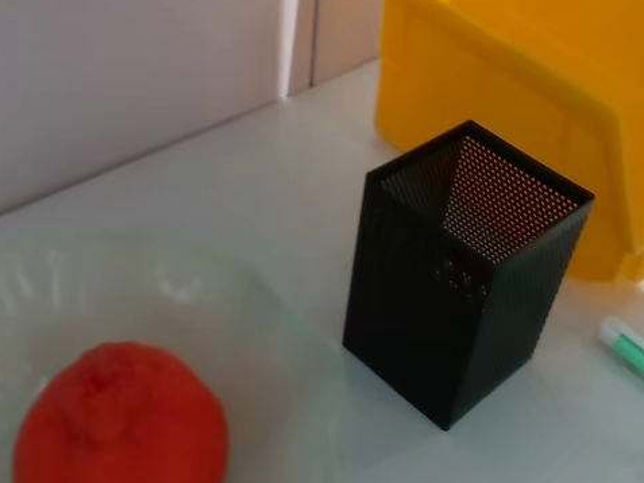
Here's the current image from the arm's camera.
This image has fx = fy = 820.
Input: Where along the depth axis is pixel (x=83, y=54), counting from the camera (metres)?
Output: About 0.441 metres.
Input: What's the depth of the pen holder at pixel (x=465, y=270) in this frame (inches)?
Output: About 12.7 inches.
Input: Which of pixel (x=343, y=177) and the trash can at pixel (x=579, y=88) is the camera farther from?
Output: Pixel (x=343, y=177).
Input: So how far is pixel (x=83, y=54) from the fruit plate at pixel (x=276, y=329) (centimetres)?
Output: About 18.8 centimetres.
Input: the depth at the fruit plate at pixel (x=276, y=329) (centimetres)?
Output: About 36.6 centimetres.
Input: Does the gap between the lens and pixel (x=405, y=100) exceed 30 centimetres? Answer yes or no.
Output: Yes.
